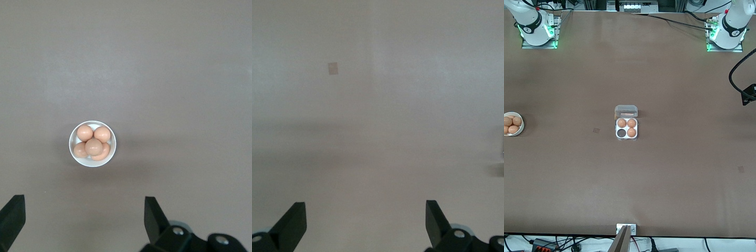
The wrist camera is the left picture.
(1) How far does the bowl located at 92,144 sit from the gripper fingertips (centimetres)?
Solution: My estimate: 33.6 centimeters.
